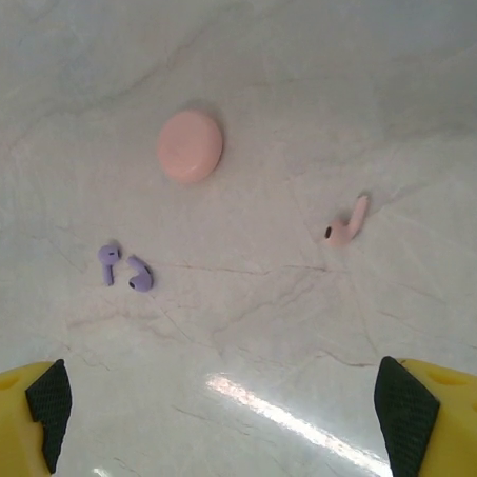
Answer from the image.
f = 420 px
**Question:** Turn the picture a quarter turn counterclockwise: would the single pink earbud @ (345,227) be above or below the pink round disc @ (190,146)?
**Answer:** Above.

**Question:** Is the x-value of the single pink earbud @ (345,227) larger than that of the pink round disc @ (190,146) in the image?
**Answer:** Yes.

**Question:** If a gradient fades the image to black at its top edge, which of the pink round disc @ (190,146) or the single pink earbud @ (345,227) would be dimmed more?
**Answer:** The pink round disc.

